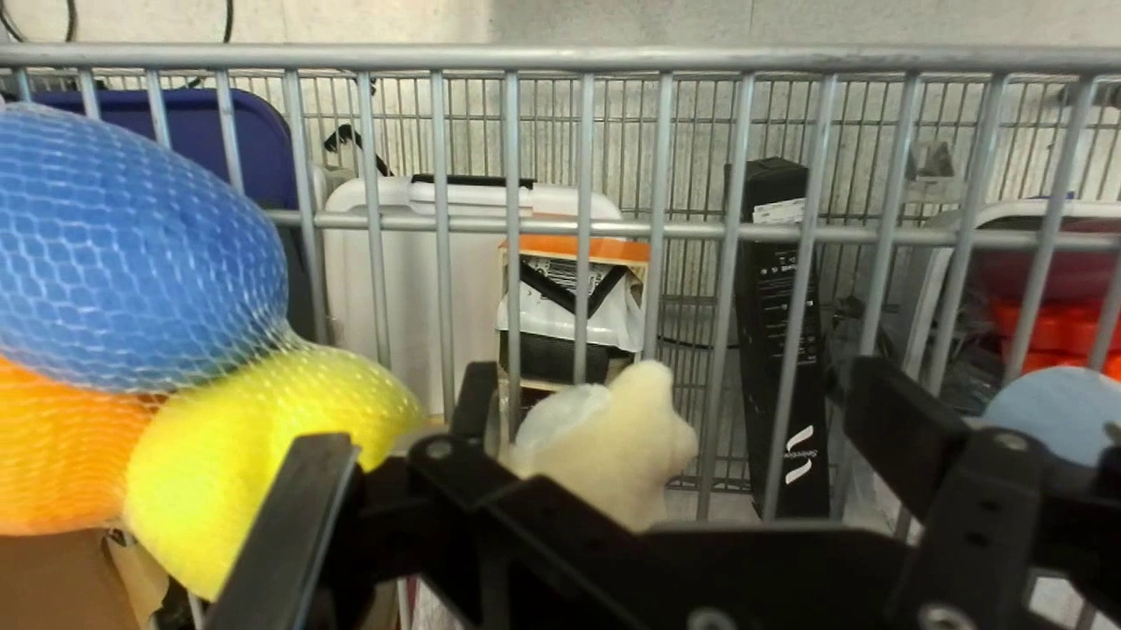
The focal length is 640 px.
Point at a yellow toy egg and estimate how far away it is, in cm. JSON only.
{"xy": [313, 390], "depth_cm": 16.0}
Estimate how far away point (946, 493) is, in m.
0.094
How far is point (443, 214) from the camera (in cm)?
18.5
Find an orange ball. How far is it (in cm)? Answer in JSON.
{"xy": [72, 430], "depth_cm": 15.8}
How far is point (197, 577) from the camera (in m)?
0.161
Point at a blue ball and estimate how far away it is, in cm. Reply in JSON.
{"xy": [145, 269], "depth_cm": 13.8}
